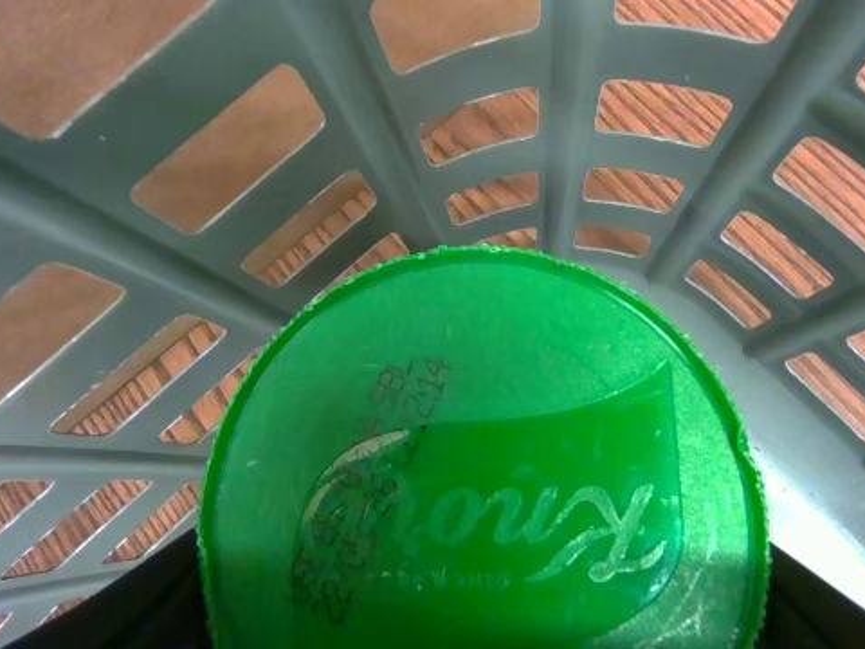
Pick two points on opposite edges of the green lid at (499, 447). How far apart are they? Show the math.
Actual size ≈ 6.0 cm
Endpoints: (215, 447), (748, 447)
Size in the image = 748 − 215 = 533 px
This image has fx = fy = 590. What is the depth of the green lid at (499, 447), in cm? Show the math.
Depth = focal length × actual size / size in the image = 590 × 6.0 / 533 = 6.6 cm
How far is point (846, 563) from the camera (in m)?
0.136
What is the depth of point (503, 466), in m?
0.065
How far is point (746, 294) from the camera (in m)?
0.124
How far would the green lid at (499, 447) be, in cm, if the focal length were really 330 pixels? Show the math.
Depth = focal length × actual size / size in the image = 330 × 6.0 / 533 = 3.7 cm
